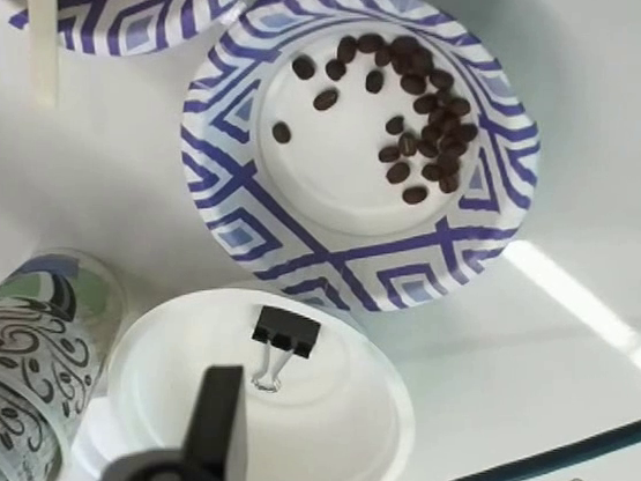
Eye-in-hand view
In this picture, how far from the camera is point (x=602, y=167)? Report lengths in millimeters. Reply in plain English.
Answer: 376 millimetres.
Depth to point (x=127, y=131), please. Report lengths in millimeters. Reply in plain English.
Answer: Depth: 403 millimetres.
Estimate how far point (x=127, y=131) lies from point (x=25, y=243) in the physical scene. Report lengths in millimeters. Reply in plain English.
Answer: Just about 93 millimetres.
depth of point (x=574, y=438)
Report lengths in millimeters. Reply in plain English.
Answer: 451 millimetres, roughly.
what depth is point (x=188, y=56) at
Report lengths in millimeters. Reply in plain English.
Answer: The depth is 379 millimetres.
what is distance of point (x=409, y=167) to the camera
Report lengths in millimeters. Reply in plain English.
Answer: Close to 390 millimetres.
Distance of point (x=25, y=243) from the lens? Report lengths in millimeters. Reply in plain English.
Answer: It's 445 millimetres away.
